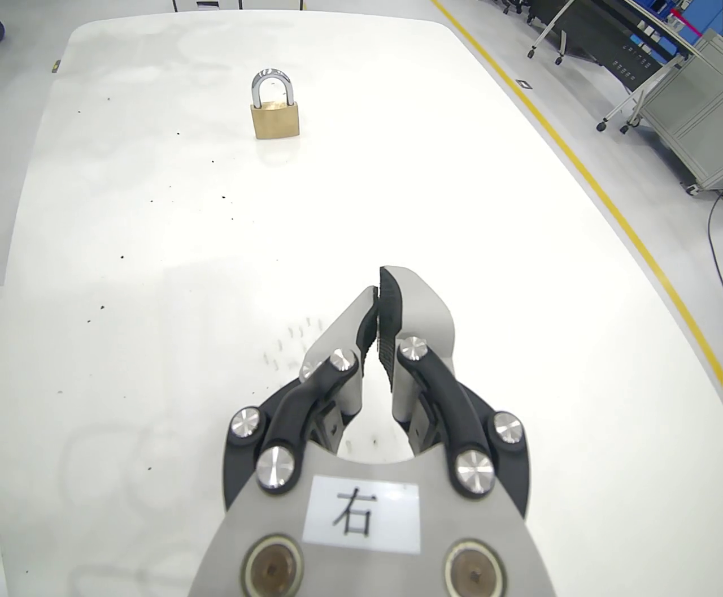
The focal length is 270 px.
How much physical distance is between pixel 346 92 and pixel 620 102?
11.325 feet

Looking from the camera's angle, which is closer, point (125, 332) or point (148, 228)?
point (125, 332)

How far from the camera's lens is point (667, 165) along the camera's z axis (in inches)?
81.72

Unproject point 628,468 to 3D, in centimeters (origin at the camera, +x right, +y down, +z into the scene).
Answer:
(19.5, 14.0, 19.4)

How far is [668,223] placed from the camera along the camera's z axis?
1.725m

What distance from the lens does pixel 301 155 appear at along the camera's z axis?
27.1 cm

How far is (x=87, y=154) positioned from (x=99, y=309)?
0.544ft

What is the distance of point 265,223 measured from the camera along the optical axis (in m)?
0.230

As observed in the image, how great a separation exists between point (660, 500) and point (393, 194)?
33.5cm

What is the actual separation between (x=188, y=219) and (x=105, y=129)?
154 mm

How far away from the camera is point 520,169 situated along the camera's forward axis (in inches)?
12.62

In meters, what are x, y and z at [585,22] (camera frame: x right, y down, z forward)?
(1.912, -2.361, 2.232)

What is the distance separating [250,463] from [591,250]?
1.159 feet

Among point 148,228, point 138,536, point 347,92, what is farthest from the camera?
point 347,92

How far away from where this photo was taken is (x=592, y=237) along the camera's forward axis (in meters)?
0.295

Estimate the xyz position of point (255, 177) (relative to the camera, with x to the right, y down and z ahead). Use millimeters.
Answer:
(-108, -101, 249)

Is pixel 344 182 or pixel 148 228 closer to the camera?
pixel 148 228

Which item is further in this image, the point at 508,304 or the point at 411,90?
the point at 411,90

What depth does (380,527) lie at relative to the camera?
0.048 metres

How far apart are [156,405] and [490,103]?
1.632 ft

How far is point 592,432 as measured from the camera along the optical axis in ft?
0.661

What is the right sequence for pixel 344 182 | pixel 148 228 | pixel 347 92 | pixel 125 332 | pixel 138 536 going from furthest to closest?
1. pixel 347 92
2. pixel 344 182
3. pixel 148 228
4. pixel 125 332
5. pixel 138 536

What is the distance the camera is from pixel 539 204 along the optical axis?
0.300 m
